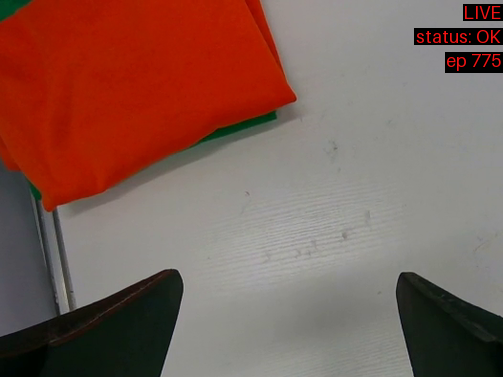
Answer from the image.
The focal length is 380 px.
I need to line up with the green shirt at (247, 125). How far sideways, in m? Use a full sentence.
The left/right gap between the gripper fingers and the green shirt at (247, 125) measures 0.049 m to the left.
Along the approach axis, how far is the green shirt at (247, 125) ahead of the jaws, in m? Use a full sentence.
Ignoring sideways offset, the green shirt at (247, 125) is ahead of the fingertips along the gripper's pointing direction by 0.228 m.
